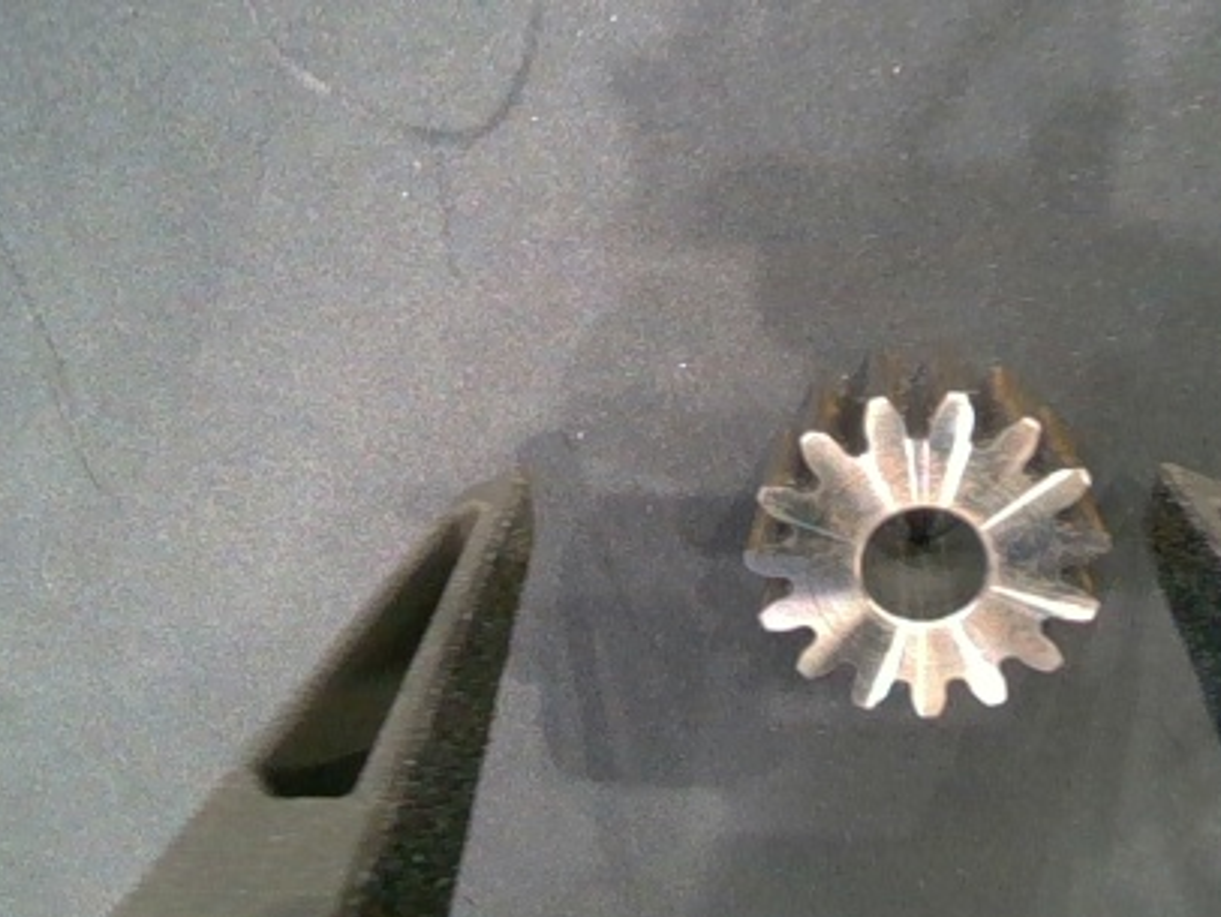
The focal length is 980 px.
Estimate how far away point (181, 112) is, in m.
0.130
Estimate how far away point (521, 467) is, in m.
0.145
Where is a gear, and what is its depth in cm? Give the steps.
Pixel: (927, 551)
Edges: (775, 579), (1092, 506)
Apparent size = √((1092 - 775)² + (579 - 506)²) = 325 px
Actual size ≈ 3.7 cm
Distance from the camera = focal length · actual size / apparent size = 980 · 3.7 / 325 = 11.2 cm
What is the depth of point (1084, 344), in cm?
12.7
